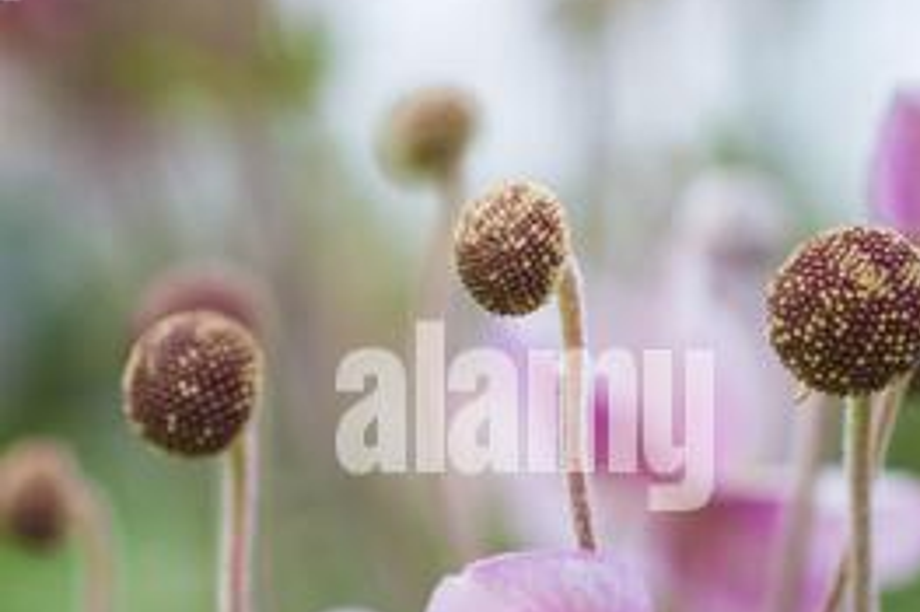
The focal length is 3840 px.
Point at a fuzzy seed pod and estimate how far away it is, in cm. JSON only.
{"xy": [855, 312], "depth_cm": 33.5}
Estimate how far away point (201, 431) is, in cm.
35.7
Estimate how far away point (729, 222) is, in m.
0.45
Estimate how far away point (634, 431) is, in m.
0.40
